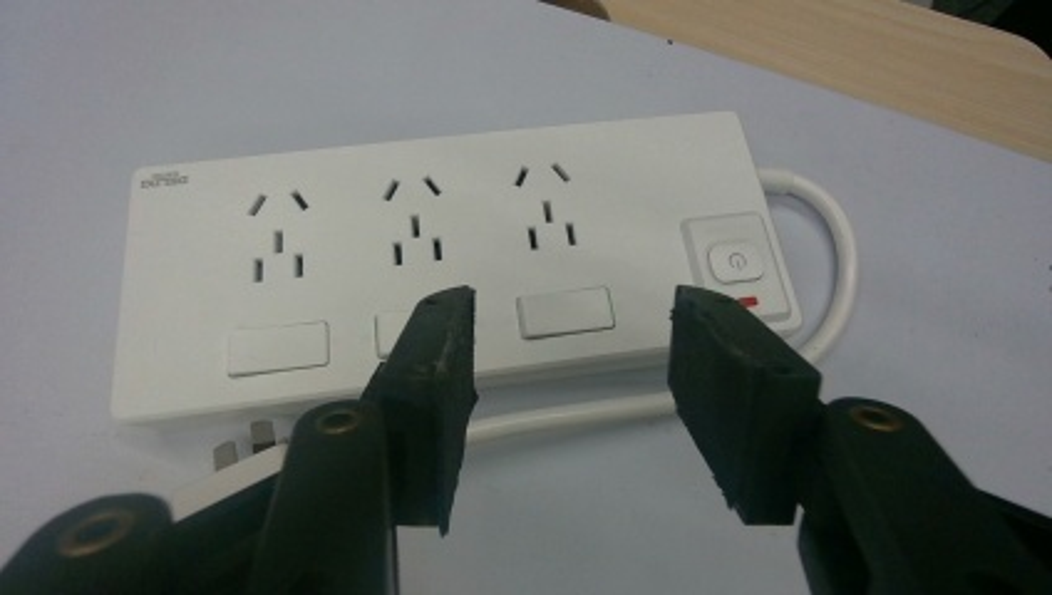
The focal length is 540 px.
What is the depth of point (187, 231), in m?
0.173
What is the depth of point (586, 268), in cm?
17.4
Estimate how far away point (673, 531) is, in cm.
17.3
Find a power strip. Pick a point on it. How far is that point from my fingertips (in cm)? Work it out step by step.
Where the fingertips would meet: pixel (567, 328), depth: about 11.2 cm
Power strip: pixel (294, 246), depth: about 17.2 cm
Forward = object depth - fingertip depth = 17.2 - 11.2 = 6.0 cm
Right of the fingertips: about -8.3 cm
Down from the fingertips: about -2.3 cm
Total distance = sqrt(forward^2 + right^2 + down^2) = sqrt(6.0^2 + (-8.3)^2 + (-2.3)^2) = 10.5 cm
